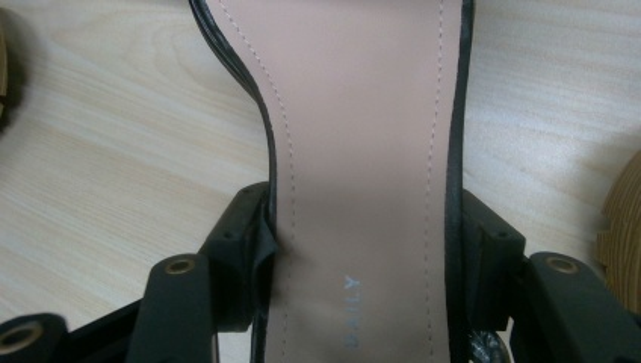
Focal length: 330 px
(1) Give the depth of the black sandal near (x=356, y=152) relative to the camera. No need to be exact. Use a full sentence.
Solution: From where the picture was taken, the black sandal near (x=356, y=152) is about 3 inches away.
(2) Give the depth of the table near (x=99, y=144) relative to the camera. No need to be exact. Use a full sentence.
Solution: From where the picture was taken, the table near (x=99, y=144) is about 7 inches away.
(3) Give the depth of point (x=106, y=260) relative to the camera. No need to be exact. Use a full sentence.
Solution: From where the picture was taken, point (x=106, y=260) is about 7 inches away.
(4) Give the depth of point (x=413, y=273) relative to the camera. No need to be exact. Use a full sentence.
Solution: From where the picture was taken, point (x=413, y=273) is about 3 inches away.
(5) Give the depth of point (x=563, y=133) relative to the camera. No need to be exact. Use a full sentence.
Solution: From where the picture was taken, point (x=563, y=133) is about 5 inches away.
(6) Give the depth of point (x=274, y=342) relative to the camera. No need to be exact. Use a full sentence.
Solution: From where the picture was taken, point (x=274, y=342) is about 3 inches away.
